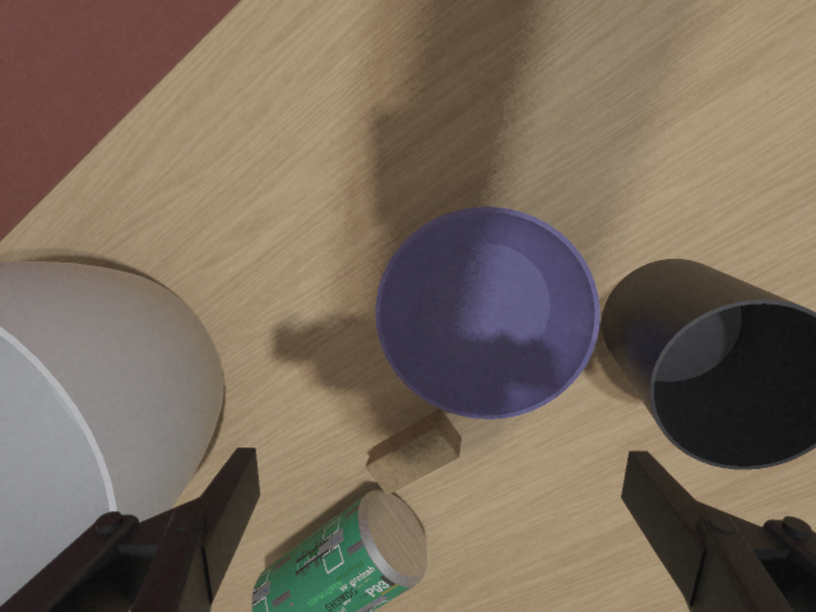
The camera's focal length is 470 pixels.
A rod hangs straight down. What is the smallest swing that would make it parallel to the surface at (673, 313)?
Approximately 0 deg
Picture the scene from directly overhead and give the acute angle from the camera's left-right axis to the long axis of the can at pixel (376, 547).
Approximately 43 deg
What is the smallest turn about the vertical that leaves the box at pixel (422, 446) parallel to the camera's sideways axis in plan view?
Approximately 36 deg
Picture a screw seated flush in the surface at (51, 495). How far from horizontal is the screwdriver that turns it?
Approximately 12 deg
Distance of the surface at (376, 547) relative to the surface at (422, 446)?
Approximately 2.7 inches
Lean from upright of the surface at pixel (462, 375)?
Approximately 46 deg
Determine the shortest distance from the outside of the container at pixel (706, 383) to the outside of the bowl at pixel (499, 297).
Approximately 0.4 inches
